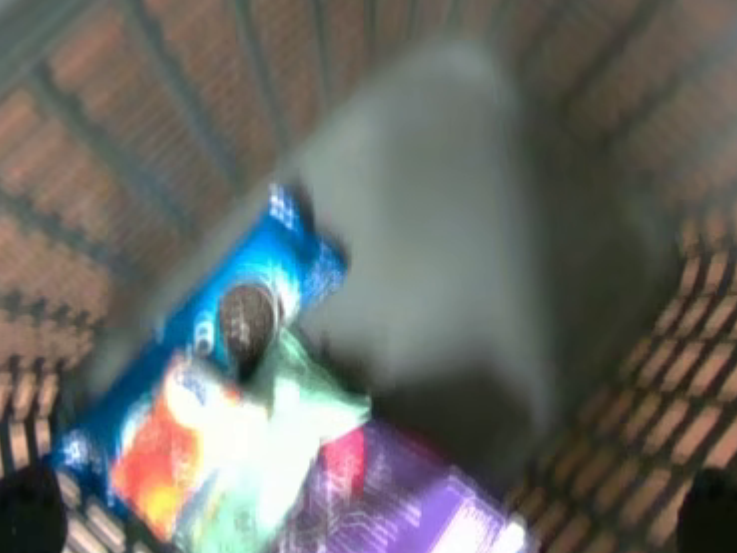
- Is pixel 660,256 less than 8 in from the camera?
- nope
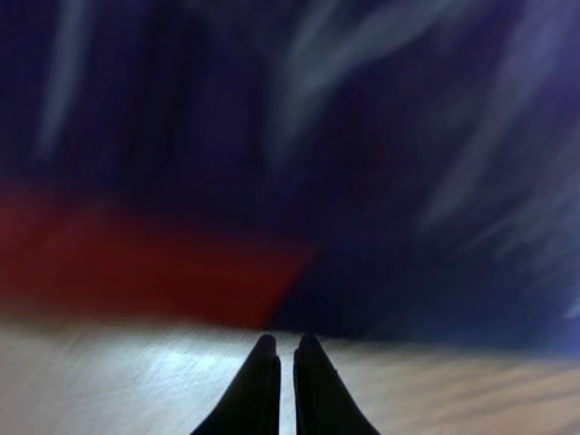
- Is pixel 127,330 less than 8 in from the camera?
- yep
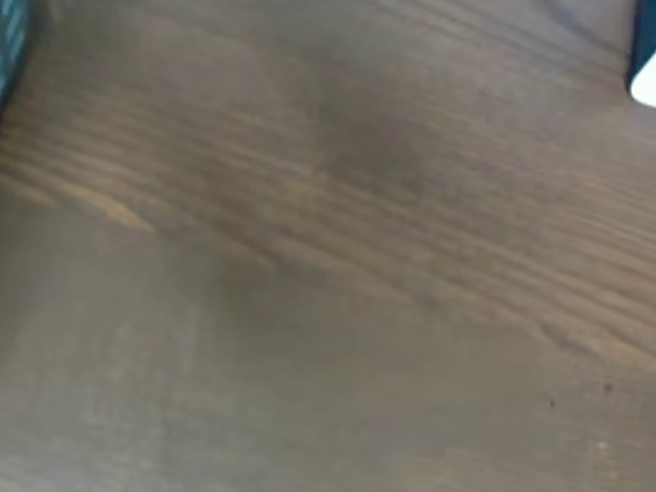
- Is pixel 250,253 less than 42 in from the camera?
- yep
